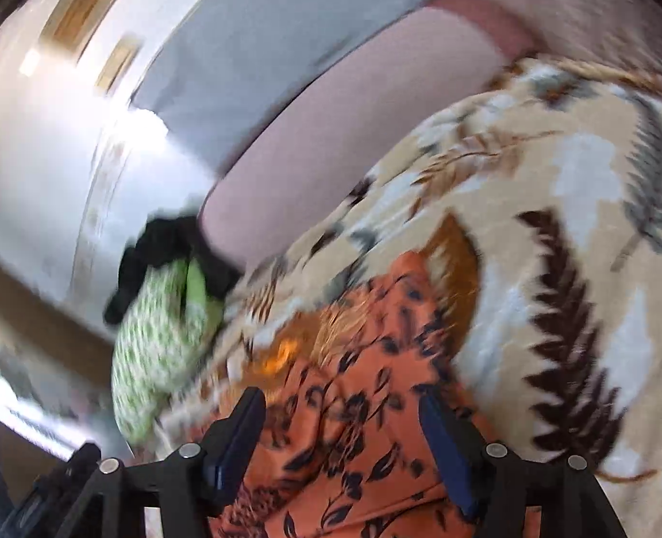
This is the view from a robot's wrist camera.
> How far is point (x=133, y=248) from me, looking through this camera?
Close to 63.5 cm.
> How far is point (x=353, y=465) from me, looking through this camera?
Close to 18.5 cm.
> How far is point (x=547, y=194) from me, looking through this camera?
Close to 19.9 cm.
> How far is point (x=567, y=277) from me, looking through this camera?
Close to 15.6 cm.
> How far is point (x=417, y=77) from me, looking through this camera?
Close to 36.3 cm.
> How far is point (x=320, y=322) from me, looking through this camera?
Close to 33.3 cm.
